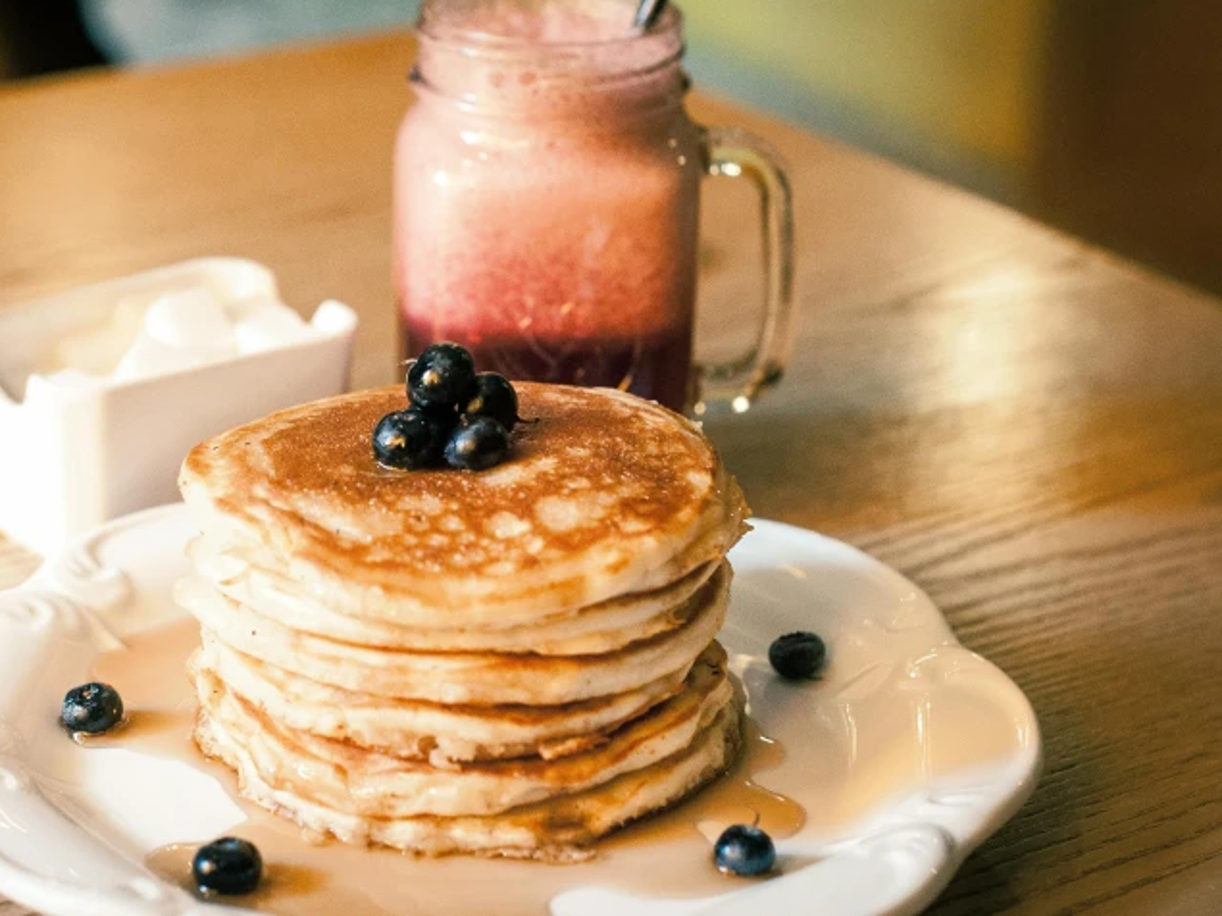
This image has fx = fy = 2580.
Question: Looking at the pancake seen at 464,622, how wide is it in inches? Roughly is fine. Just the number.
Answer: 4

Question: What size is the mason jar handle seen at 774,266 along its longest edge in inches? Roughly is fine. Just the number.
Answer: 3

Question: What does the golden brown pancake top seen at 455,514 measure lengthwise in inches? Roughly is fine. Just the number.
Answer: 4

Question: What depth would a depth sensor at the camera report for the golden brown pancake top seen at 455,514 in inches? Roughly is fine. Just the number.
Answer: 21

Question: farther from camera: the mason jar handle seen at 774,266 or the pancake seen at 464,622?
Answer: mason jar handle

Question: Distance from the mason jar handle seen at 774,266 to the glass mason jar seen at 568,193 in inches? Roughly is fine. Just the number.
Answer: 3

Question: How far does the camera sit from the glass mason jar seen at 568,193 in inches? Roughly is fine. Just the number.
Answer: 25

